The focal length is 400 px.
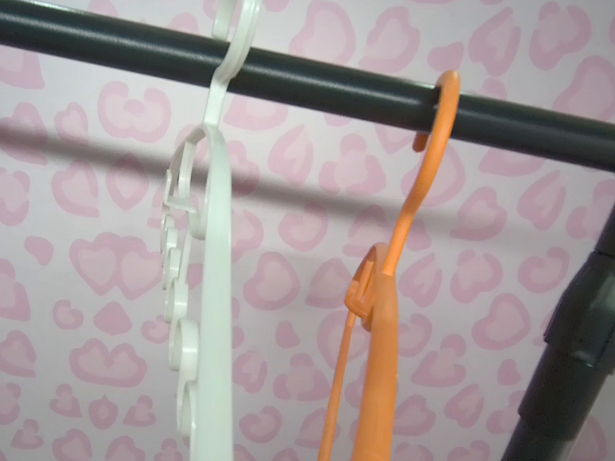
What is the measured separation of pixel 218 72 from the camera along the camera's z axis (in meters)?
0.143

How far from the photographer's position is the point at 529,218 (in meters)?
0.565

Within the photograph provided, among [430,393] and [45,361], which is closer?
[45,361]

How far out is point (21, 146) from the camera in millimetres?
404

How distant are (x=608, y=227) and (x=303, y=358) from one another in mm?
369

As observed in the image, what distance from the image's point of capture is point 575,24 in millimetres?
528

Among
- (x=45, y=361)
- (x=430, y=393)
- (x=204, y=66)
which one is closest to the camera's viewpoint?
(x=204, y=66)

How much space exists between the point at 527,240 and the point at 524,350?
0.141 metres

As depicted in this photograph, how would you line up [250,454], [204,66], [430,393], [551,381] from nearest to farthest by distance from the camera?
1. [204,66]
2. [551,381]
3. [250,454]
4. [430,393]

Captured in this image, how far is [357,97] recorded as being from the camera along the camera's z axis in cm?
16.1

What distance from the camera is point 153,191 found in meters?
0.454

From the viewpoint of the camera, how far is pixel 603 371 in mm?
235

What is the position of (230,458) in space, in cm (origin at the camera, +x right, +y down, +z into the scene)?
(-1.4, 3.9, 7.0)

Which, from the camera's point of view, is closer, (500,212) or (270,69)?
(270,69)

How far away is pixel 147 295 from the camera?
1.550 feet

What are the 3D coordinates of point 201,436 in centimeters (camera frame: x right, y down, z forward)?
(-2.0, 3.6, 6.9)

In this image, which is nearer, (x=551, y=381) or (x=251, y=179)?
(x=551, y=381)

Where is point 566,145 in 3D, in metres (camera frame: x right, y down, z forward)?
(0.099, -0.030, 0.197)

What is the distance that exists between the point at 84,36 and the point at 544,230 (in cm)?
56.4

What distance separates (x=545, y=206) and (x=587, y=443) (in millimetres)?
293

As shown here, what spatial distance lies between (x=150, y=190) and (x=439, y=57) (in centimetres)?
34.7

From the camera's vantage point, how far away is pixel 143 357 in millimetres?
485

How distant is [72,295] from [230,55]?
425 mm
